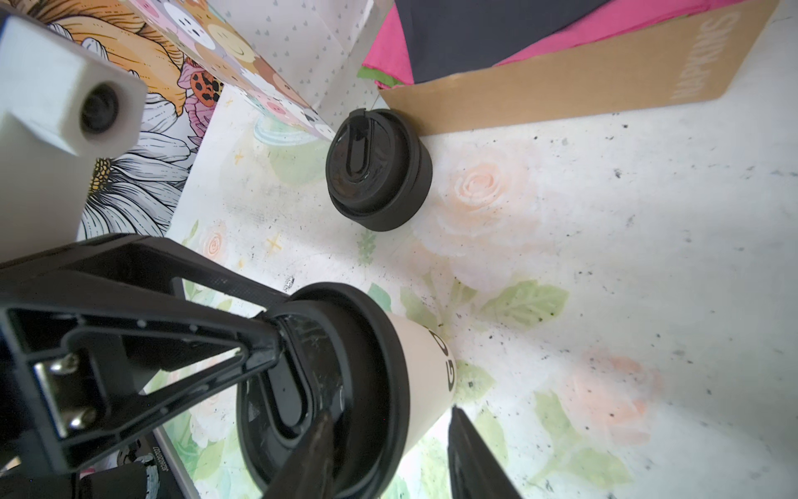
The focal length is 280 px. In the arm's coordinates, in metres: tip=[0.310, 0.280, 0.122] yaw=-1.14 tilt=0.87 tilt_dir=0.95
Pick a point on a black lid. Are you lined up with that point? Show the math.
Black lid: pixel (378, 156)
Going straight down, the gripper lands at: (411, 412)
Gap right in the image: about -0.052 m
Gap up in the image: about 0.152 m
Image right, in the arm's axes = (cos(yaw), sin(yaw)) = (cos(-1.14), sin(-1.14)) = (0.418, -0.909)
Image up, in the arm's axes = (-sin(yaw), cos(yaw)) = (0.909, 0.418)
Move = gap right * image right + gap up * image up = -0.052 * (0.418, -0.909) + 0.152 * (0.909, 0.418) = (0.116, 0.111) m
New position = tip + move = (0.310, 0.280) + (0.116, 0.111) = (0.426, 0.391) m
Distance to move = sqrt(0.116^2 + 0.111^2) = 0.161 m
Lined up (within 0.02 m)? 0.161 >= 0.02, so no
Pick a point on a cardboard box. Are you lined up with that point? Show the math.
Cardboard box: pixel (671, 63)
Going straight down, the gripper lands at: (411, 412)
Gap right in the image: about 0.118 m
Gap up in the image: about 0.155 m
Image right, in the arm's axes = (cos(yaw), sin(yaw)) = (cos(-1.14), sin(-1.14)) = (0.418, -0.909)
Image up, in the arm's axes = (-sin(yaw), cos(yaw)) = (0.909, 0.418)
Move = gap right * image right + gap up * image up = 0.118 * (0.418, -0.909) + 0.155 * (0.909, 0.418) = (0.190, -0.042) m
New position = tip + move = (0.310, 0.280) + (0.190, -0.042) = (0.500, 0.238) m
Distance to move = sqrt(0.190^2 + (-0.042)^2) = 0.195 m
Lined up (within 0.02 m)? 0.195 >= 0.02, so no
